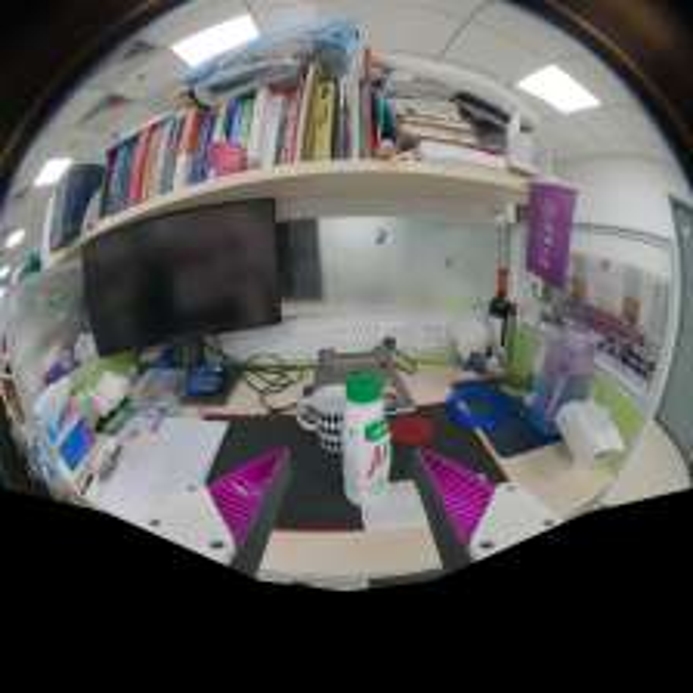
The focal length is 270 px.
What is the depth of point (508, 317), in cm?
63.9
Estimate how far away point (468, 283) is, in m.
0.742
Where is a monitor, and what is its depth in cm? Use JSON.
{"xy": [202, 270], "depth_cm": 56.4}
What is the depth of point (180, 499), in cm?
7.4
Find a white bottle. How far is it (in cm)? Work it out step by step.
Pixel: (366, 450)
Opposite edges: (344, 440), (391, 440)
Span in pixels = 391 - 344 = 47 px
Physical span: about 5.7 cm
Depth = focal length * physical span / span in pixels = 270 * 5.7 / 47 = 32.7 cm
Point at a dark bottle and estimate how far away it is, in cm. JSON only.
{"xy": [499, 307], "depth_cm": 66.9}
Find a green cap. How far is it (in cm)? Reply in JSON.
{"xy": [363, 388], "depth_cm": 30.3}
